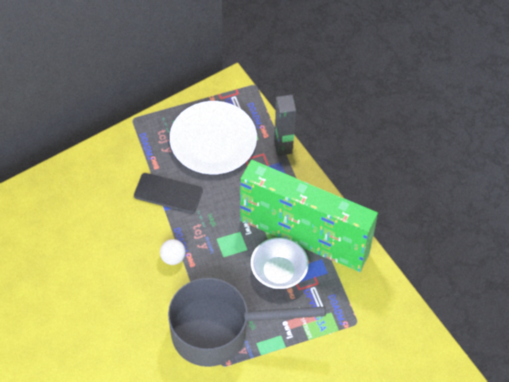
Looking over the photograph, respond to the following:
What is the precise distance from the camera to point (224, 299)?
287.9 centimetres

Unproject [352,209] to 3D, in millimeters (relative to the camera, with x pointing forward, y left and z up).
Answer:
(2802, -212, -40)

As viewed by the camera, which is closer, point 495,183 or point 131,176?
point 131,176

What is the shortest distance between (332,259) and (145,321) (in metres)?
0.445

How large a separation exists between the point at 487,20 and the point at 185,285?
5.847 feet

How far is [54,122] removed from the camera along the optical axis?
3.143 meters

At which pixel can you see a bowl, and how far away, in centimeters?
(279, 263), 294.2 centimeters

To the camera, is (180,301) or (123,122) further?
(123,122)

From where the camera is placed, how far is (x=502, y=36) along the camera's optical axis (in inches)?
162.33

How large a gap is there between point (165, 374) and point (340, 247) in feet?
1.560

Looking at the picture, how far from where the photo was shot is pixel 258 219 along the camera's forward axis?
2955 mm

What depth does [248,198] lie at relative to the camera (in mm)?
2897

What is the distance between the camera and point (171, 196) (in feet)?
9.919

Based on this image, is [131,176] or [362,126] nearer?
[131,176]

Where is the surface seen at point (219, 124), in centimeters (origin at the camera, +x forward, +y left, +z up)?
(313.3, 8.5, 16.0)

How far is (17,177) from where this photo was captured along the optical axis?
3055 millimetres

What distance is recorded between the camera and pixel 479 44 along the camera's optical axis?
4.104m

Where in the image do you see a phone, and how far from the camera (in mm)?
(168,192), 3027 mm

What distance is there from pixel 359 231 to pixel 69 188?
2.334 feet
